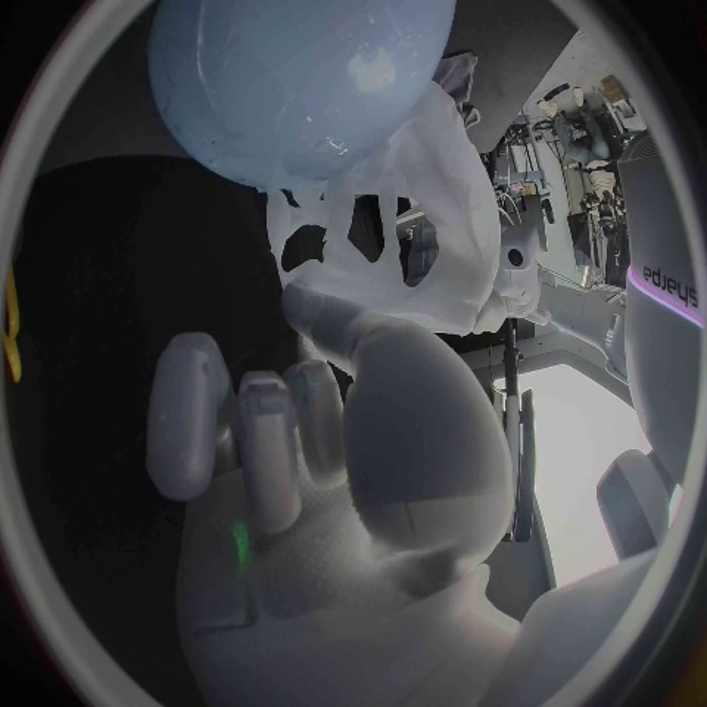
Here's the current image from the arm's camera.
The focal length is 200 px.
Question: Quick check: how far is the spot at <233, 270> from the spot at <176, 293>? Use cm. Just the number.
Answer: 21.6

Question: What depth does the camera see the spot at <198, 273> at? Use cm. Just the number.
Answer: 46.1

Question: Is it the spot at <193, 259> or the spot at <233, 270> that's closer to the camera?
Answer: spot at <193, 259>

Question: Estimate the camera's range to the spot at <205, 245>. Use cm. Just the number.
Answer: 47.9

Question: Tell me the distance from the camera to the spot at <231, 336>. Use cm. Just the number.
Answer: 56.8

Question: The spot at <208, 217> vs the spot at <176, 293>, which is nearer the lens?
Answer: spot at <176, 293>

